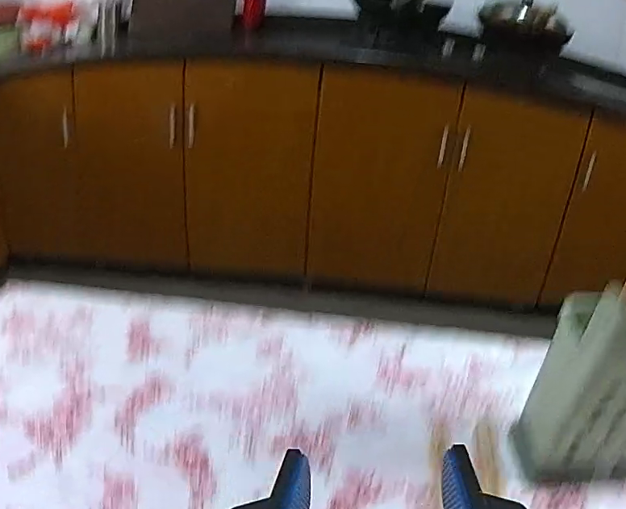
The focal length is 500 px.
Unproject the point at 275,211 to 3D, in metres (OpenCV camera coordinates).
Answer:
(-0.112, -0.128, 1.476)

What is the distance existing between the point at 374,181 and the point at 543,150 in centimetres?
49.0

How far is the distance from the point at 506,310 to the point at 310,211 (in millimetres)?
723

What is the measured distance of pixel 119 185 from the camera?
4.859 feet

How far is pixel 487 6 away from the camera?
138.6 cm

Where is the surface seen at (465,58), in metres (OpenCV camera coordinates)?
(0.420, -0.587, 1.331)

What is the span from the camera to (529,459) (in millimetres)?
267

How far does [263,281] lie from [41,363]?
1291 millimetres

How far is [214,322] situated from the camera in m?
0.391

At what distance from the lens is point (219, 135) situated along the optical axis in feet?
4.536

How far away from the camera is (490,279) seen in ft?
4.905

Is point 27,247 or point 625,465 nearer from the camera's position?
point 625,465

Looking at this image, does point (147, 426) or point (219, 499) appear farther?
point (147, 426)

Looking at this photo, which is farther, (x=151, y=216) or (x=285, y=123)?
(x=151, y=216)

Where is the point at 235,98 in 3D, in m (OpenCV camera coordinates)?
(-0.218, -0.434, 1.328)

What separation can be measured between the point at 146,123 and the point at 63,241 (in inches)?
21.45

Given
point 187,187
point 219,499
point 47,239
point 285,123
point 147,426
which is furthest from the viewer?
point 47,239

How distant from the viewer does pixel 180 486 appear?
25.8 cm

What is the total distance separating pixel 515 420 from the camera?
12.34 inches

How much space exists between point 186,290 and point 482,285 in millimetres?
949

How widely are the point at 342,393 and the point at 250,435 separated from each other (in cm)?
7.2

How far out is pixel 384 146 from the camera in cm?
134.9

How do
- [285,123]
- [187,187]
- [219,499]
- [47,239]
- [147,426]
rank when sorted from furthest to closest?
1. [47,239]
2. [187,187]
3. [285,123]
4. [147,426]
5. [219,499]
